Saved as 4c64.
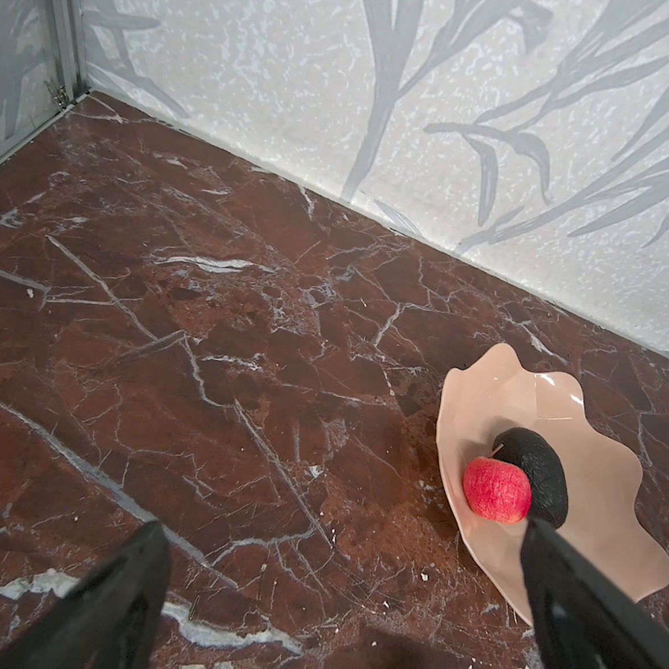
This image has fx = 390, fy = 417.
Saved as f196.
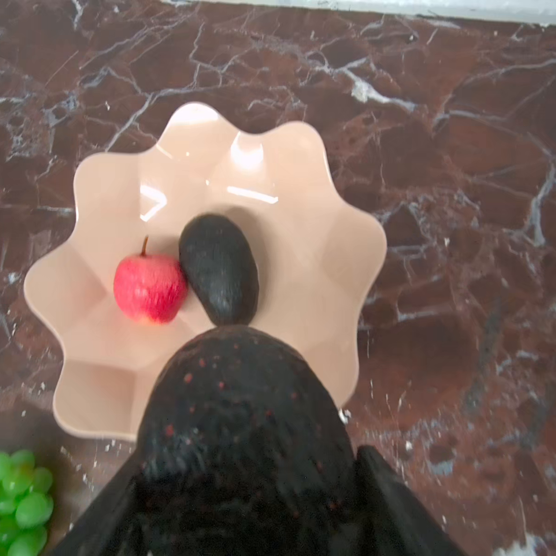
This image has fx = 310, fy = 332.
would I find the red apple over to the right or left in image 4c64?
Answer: right
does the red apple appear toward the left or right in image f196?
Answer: left
